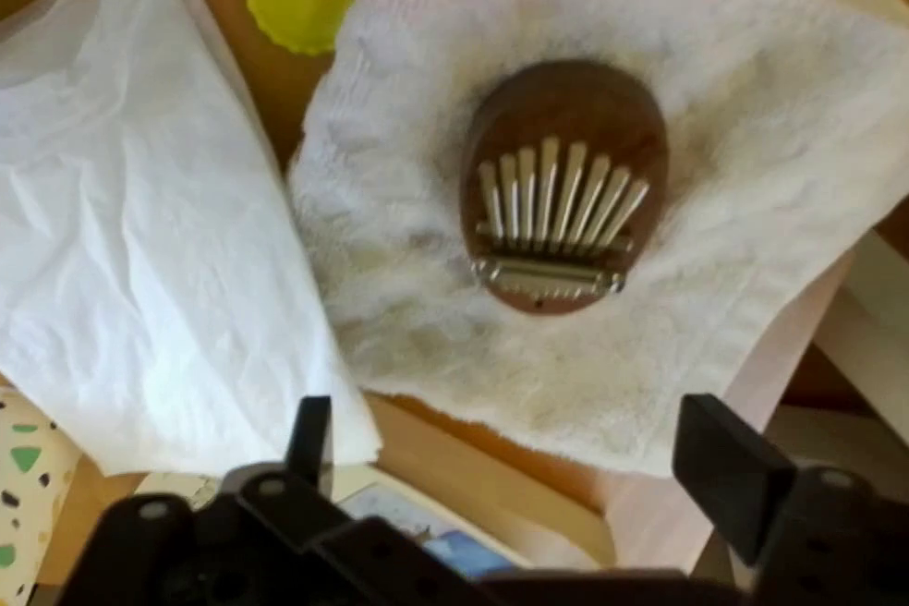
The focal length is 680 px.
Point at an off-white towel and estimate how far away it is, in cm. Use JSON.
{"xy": [507, 370], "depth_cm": 22.1}
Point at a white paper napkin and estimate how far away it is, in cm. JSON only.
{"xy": [129, 239], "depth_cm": 22.8}
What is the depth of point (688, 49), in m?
0.156
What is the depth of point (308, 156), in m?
0.193
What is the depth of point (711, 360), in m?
0.209
